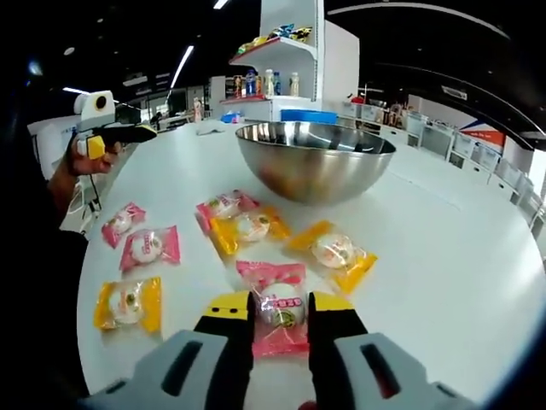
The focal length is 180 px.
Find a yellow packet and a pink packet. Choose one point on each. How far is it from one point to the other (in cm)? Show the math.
Yellow packet: pixel (322, 245), depth ≈ 14.5 cm
Pink packet: pixel (275, 284), depth ≈ 11.0 cm
Difference across the image ≈ 4.2 cm
Depth difference = 14.5 − 11.0 = 3.5 cm
Total distance = √(difference across the image² + depth difference²) = √(4.2² + 3.5²) = 5.5 cm
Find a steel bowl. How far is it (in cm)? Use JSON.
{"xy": [311, 162], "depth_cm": 13.9}
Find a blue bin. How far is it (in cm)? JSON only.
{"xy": [308, 115], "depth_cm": 79.1}
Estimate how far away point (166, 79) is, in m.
4.37
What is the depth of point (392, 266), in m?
0.14
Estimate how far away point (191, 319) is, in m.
0.10
